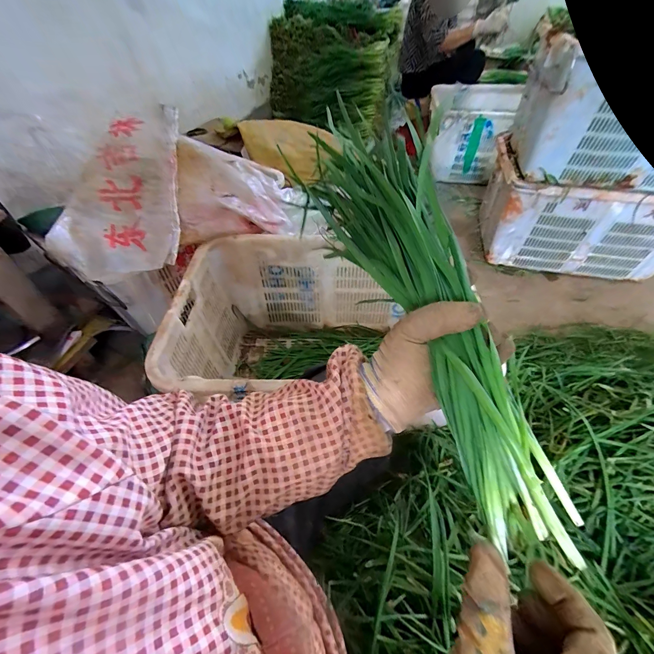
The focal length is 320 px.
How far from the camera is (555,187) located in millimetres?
942

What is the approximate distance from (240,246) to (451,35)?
1.66 meters

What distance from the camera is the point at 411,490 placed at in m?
0.64

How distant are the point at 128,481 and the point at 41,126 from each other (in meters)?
1.03

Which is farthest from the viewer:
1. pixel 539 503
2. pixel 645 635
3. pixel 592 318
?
pixel 592 318

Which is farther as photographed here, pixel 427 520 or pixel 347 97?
pixel 347 97

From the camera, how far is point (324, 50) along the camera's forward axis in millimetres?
1747

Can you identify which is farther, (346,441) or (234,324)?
(234,324)

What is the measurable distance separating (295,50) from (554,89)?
1.80 meters

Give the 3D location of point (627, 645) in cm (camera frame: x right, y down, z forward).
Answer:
(42.0, 44.4, 44.0)

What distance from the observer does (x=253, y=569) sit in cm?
28.6

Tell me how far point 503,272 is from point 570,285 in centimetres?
23.3

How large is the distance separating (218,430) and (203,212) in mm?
642

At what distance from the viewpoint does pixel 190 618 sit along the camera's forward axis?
186 mm

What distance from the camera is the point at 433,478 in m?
0.63

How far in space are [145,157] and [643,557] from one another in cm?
124.7

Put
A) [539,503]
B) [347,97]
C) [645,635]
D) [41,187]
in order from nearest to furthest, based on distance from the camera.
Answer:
[539,503] → [645,635] → [41,187] → [347,97]

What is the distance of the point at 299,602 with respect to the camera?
296mm

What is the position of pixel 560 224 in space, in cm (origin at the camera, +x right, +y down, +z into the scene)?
(76.8, -33.8, 103.6)

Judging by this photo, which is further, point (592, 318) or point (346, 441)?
point (592, 318)

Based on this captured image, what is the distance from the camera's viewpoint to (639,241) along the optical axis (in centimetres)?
100.7

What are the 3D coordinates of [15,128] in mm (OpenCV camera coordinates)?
(-778, -495, 787)

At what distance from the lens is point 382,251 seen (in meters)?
0.31
